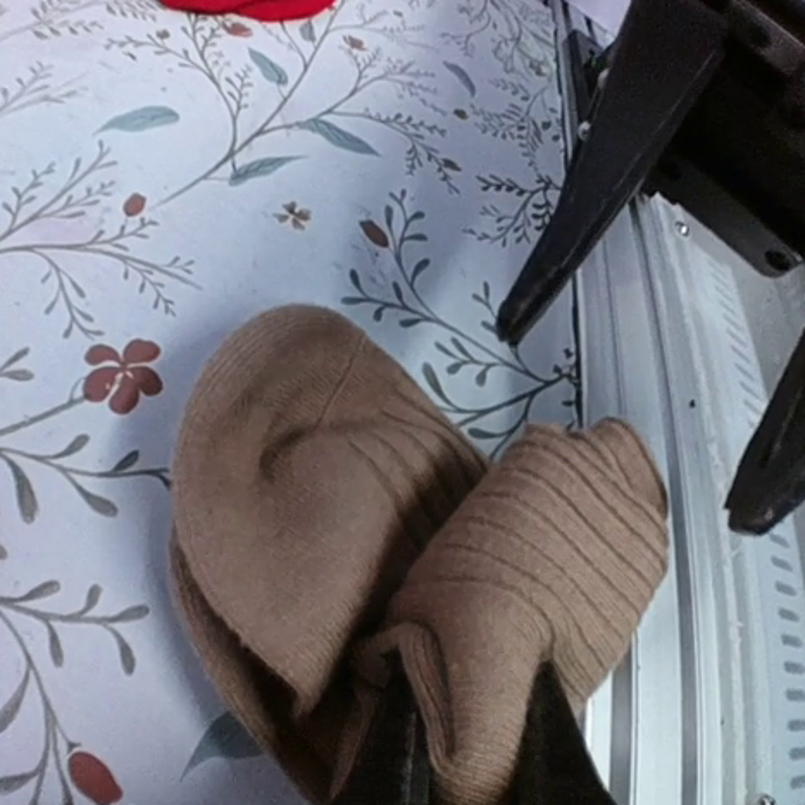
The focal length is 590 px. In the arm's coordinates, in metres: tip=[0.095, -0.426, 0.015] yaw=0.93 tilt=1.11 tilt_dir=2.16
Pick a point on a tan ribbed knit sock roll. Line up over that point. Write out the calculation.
Tan ribbed knit sock roll: pixel (549, 564)
Where the gripper would land: (473, 685)
Error right in the picture ≈ 0.003 m
Error up in the picture ≈ 0.019 m
Picture right, in the arm's axes = (cos(yaw), sin(yaw)) = (cos(0.93), sin(0.93)) = (0.598, 0.802)
Picture up, in the arm's axes = (-sin(yaw), cos(yaw)) = (-0.802, 0.598)
Move = error right * picture right + error up * picture up = 0.003 * (0.598, 0.802) + 0.019 * (-0.802, 0.598) = (-0.013, 0.014) m
Goal = tip + move = (0.095, -0.426) + (-0.013, 0.014) = (0.082, -0.412) m
Distance to move = sqrt((-0.013)^2 + 0.014^2) = 0.019 m
Lined up already (within 0.02 m)? 0.019 < 0.02, so yes
